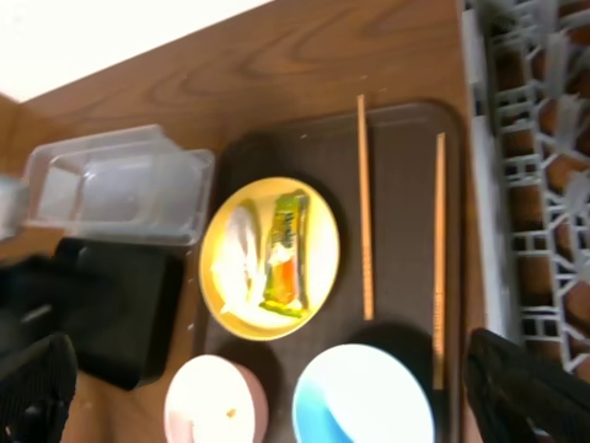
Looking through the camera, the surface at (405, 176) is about 41.7 cm away.
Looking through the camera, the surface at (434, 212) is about 39.4 cm away.
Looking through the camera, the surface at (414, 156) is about 41.7 cm away.
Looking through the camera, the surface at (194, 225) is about 53.7 cm away.
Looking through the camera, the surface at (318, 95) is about 49.9 cm away.
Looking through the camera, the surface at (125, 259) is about 59.3 cm away.
